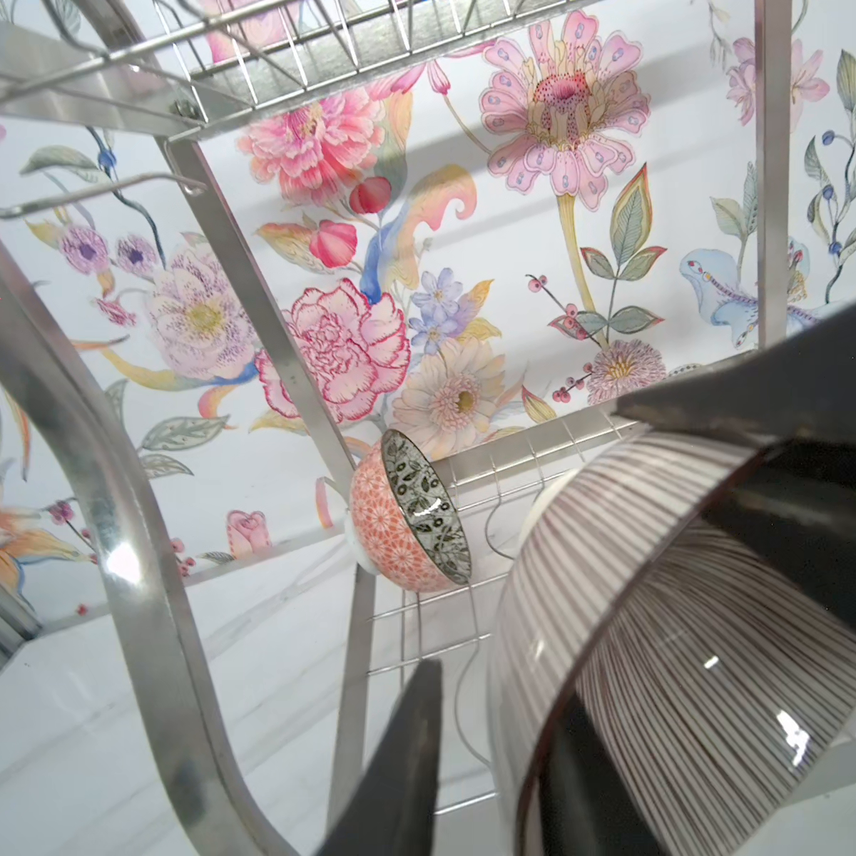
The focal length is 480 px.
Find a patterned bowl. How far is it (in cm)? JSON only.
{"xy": [393, 527], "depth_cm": 29.1}
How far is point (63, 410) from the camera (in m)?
0.15
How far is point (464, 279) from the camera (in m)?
0.46
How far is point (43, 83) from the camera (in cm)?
16.8
